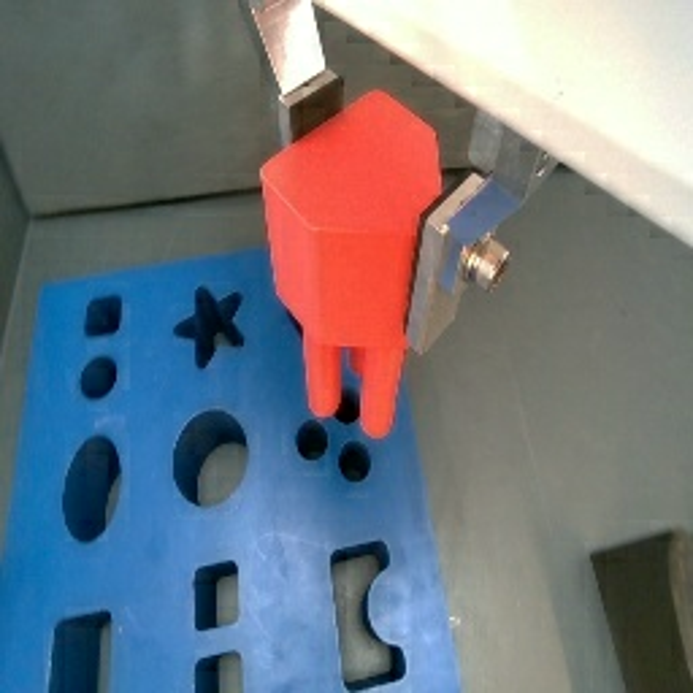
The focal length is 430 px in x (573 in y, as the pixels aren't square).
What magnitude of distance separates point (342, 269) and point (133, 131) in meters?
0.30

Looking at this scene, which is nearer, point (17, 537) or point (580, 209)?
point (17, 537)

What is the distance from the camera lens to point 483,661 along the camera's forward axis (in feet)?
0.83

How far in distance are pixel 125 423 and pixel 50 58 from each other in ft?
0.77

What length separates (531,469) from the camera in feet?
0.97

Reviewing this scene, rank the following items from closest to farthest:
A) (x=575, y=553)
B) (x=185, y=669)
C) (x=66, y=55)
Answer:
(x=185, y=669) → (x=575, y=553) → (x=66, y=55)

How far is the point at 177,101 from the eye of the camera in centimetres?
34.2

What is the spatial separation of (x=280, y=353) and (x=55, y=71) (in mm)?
252

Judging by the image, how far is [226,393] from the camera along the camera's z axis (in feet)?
0.84

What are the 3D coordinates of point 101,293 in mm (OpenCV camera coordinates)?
(-158, -28, 281)

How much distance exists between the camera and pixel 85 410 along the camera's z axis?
0.830ft

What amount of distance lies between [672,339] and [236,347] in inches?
13.25

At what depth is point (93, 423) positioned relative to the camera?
0.821 ft

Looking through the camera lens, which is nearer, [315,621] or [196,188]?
[315,621]

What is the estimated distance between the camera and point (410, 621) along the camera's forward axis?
0.22 meters

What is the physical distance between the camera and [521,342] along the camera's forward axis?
0.33m

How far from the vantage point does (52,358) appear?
0.26 metres

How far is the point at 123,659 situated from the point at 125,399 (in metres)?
0.11

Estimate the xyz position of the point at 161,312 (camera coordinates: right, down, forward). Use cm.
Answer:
(-11.6, -1.8, 27.6)

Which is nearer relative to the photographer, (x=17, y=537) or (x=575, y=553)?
(x=17, y=537)

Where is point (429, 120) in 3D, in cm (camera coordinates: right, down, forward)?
(7.9, -14.9, 36.6)

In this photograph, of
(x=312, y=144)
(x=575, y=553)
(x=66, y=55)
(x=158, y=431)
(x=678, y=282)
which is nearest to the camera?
(x=312, y=144)

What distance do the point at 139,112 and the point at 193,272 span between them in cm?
13.4
